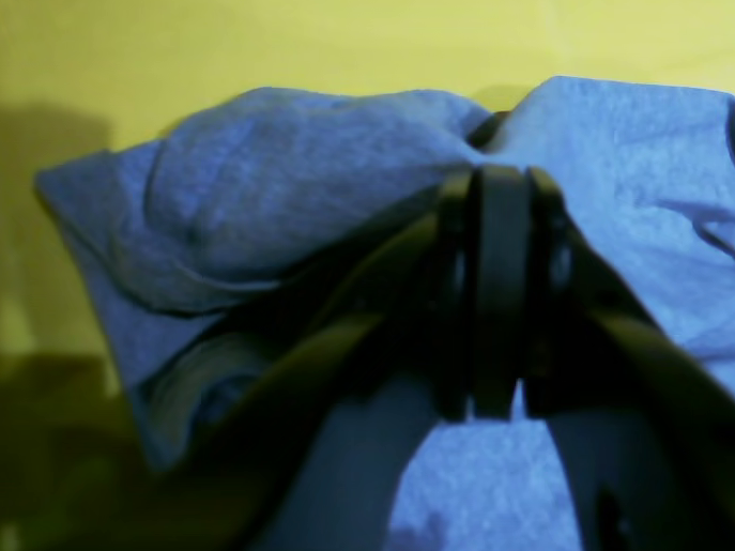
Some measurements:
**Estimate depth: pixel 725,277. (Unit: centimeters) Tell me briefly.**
Pixel 725,277 is at a depth of 21.2 cm.

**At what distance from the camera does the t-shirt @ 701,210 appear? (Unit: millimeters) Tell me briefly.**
The range from the camera to the t-shirt @ 701,210 is 212 mm.

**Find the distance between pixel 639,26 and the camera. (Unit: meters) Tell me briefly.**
Looking through the camera, pixel 639,26 is about 0.259 m away.

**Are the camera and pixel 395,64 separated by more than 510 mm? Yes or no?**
No.

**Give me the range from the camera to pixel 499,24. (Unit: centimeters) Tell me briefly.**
The depth of pixel 499,24 is 24.4 cm.

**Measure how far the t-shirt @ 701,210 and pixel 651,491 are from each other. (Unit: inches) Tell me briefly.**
From the t-shirt @ 701,210 to pixel 651,491 it is 7.3 in.

